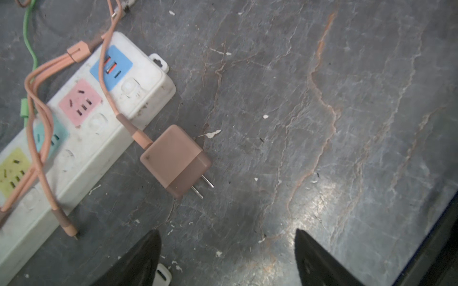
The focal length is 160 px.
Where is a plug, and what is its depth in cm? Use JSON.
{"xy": [176, 161], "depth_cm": 13.0}
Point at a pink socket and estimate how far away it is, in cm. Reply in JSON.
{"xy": [80, 101], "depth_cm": 15.0}
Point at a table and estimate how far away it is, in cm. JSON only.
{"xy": [347, 124], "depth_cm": 14.8}
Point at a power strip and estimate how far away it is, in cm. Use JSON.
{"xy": [138, 99], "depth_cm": 14.3}
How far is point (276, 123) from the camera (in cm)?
15.6
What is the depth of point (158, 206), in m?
0.156
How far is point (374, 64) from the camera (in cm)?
15.4
